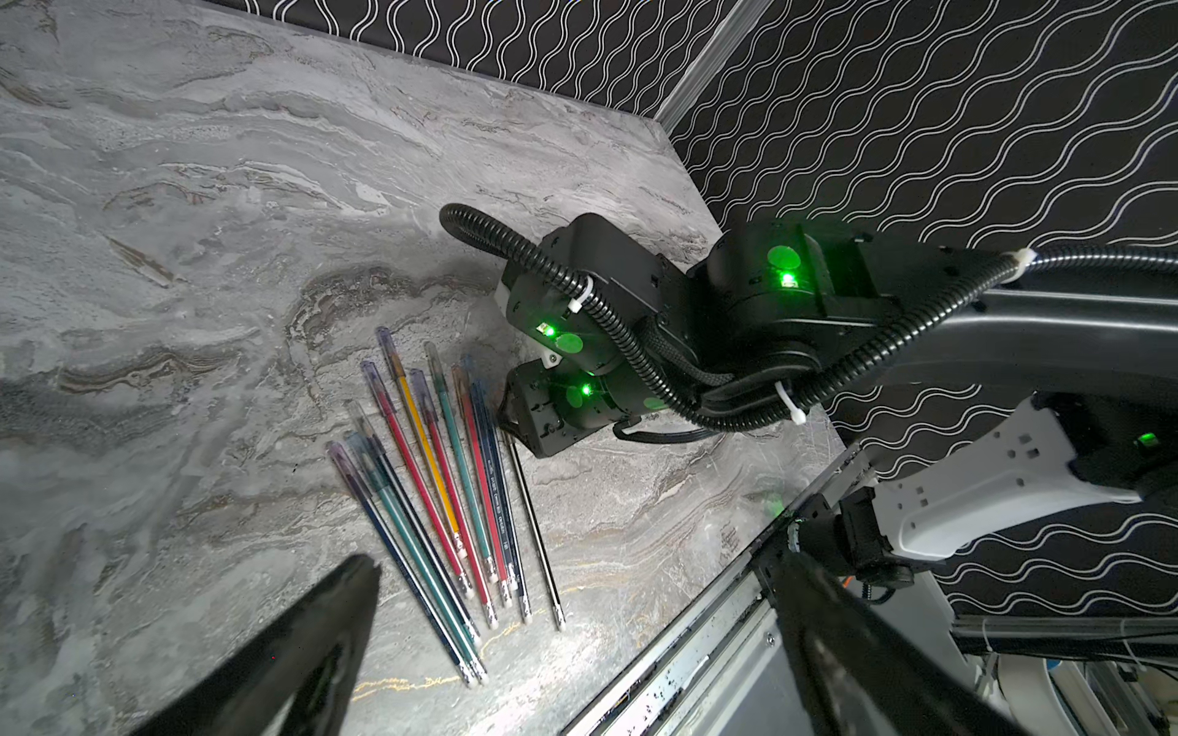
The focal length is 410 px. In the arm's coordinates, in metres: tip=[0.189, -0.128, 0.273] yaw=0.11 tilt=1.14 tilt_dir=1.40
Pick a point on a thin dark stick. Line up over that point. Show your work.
Thin dark stick: at (517, 466)
Where the gripper would land: (380, 620)
Gap right in the image: about 0.087 m
Gap up in the image: about 0.113 m
Image right, in the arm's axes = (cos(yaw), sin(yaw)) = (cos(0.11), sin(0.11)) = (0.994, 0.110)
Image up, in the arm's axes = (-sin(yaw), cos(yaw)) = (-0.110, 0.994)
Move = gap right * image right + gap up * image up = 0.087 * (0.994, 0.110) + 0.113 * (-0.110, 0.994) = (0.074, 0.122) m
Goal = tip + move = (0.189, -0.128) + (0.074, 0.122) = (0.263, -0.006) m
Distance to move = sqrt(0.074^2 + 0.122^2) = 0.143 m
Lined up to begin with (within 0.02 m)? 0.143 >= 0.02, so no
